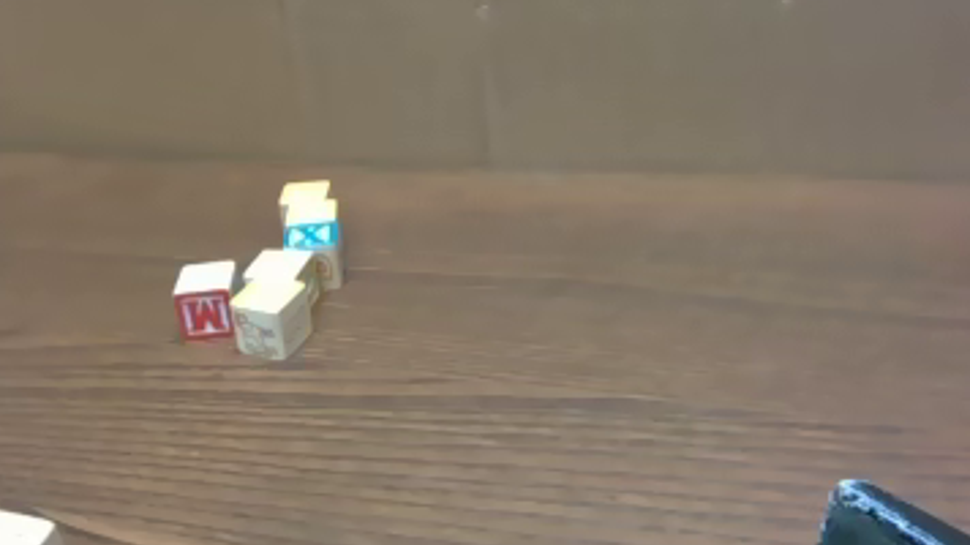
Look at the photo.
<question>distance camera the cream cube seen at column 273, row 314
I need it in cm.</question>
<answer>44.1 centimetres.</answer>
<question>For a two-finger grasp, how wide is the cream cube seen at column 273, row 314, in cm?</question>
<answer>3.8 centimetres.</answer>
